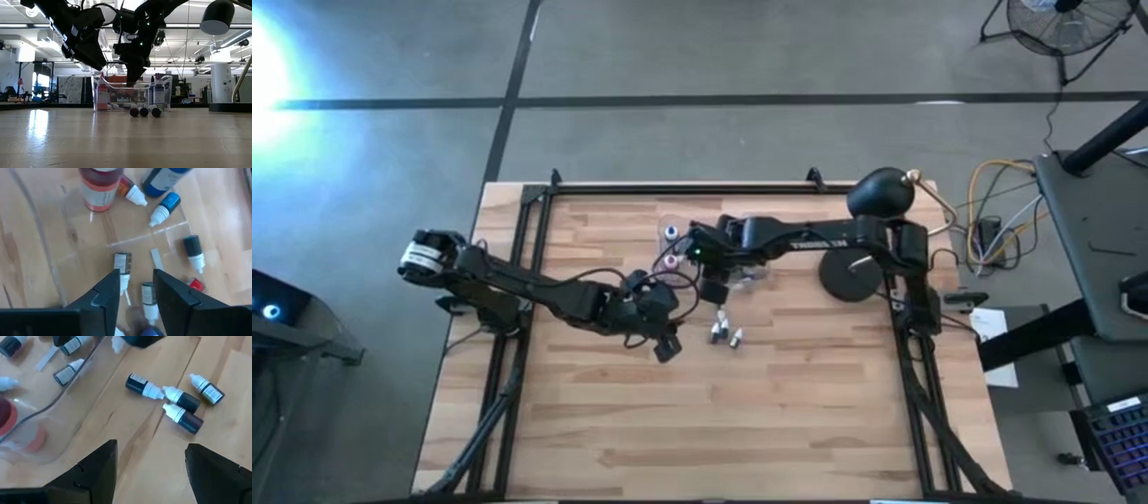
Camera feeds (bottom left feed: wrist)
Measured sideways from the fingers, the position of the box at pixel x=70, y=394 is four inches to the left.
The forward offset of the box at pixel x=70, y=394 from the gripper's fingertips along the tool axis is six inches.
